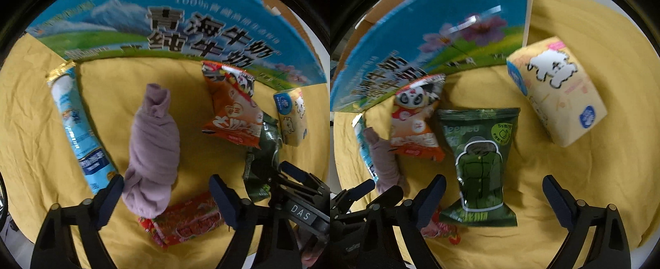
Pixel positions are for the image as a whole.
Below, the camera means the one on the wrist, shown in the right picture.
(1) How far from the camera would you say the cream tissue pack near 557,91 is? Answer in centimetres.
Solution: 7.4
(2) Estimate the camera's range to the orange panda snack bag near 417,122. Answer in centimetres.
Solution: 9.8
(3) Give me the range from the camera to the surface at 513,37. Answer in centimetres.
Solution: 7.3
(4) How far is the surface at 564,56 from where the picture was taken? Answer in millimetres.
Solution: 69
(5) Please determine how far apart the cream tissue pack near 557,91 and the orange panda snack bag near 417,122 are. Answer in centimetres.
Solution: 11.5
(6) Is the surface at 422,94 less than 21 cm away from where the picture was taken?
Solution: yes
